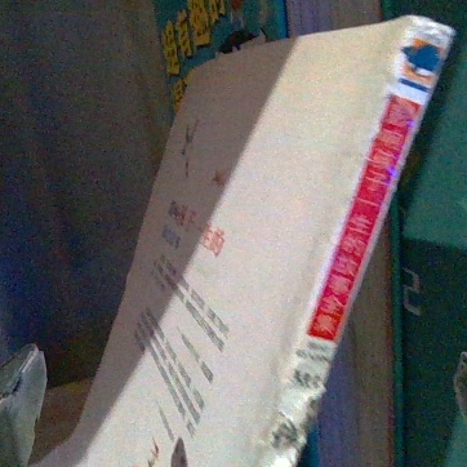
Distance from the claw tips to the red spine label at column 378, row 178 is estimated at 44 mm.
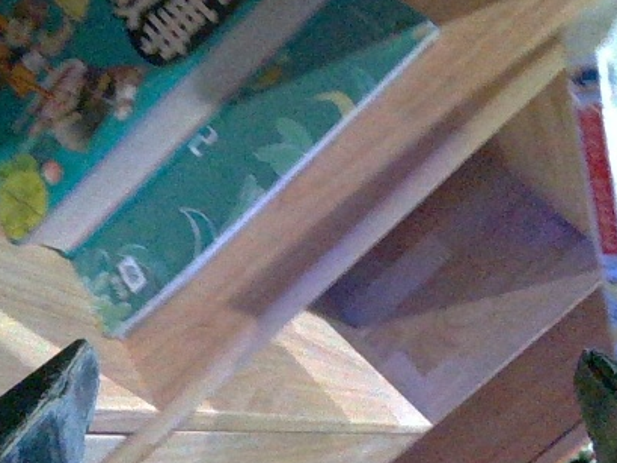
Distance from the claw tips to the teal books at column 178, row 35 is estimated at 240 mm.
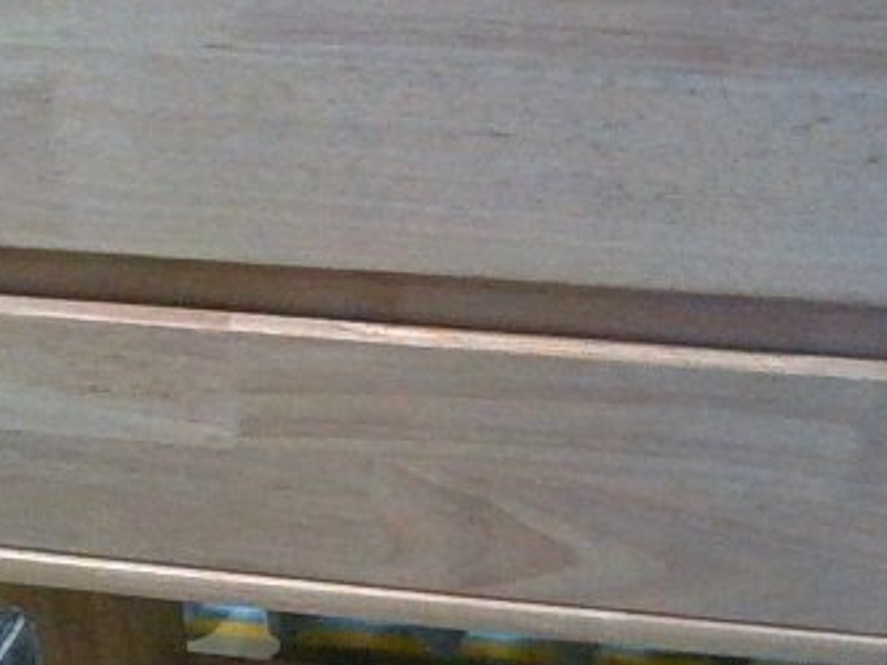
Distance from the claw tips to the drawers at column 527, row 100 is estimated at 298 mm.
